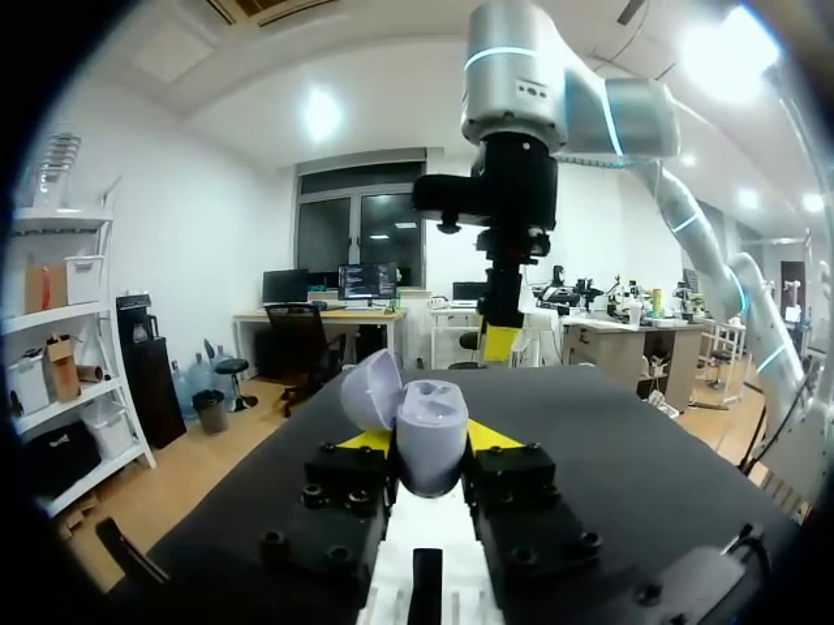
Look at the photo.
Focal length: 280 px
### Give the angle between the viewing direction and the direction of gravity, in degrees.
85 deg

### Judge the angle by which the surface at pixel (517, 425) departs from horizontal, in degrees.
0 deg

